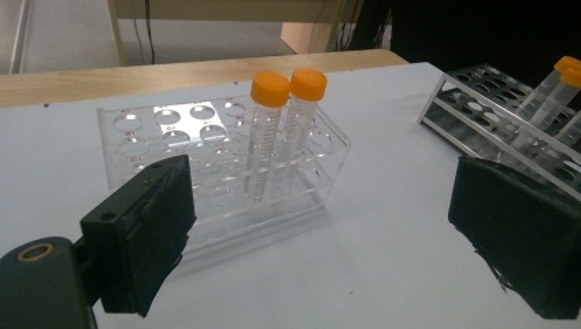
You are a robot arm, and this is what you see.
The orange cap seen at (x=269, y=92) less wide than 4 centimeters? Answer: yes
